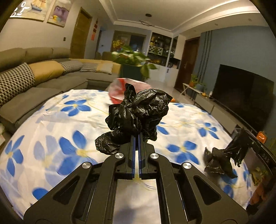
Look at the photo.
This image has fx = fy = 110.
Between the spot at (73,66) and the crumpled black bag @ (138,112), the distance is 2013 mm.
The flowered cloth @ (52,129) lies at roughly 171 mm from the camera.
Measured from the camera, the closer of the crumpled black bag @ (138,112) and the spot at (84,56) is the crumpled black bag @ (138,112).
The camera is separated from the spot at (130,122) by 115 mm.
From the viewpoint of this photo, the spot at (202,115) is 404 mm away.
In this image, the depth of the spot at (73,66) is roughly 1559 mm.
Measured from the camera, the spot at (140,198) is 118 mm away.
